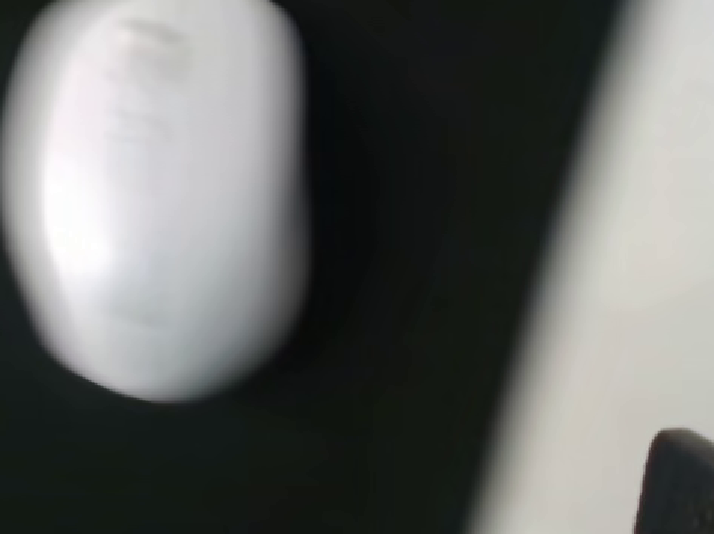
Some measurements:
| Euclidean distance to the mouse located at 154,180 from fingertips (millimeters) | 109 |
